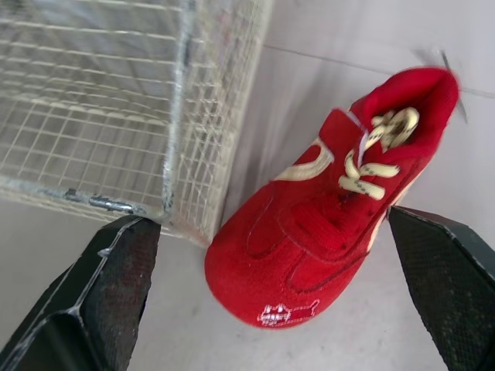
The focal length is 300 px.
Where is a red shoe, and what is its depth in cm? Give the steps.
Location: (289, 251)
Edges: (232, 312), (454, 78)
Size in pixels = sqrt((454 - 232)^2 + (312 - 78)^2) = 323 px
Real size ≈ 16.5 cm
Distance = focal length * real size / size in pixels = 300 * 16.5 / 323 = 15.3 cm
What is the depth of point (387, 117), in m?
0.159
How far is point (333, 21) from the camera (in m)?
0.226
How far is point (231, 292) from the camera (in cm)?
14.9
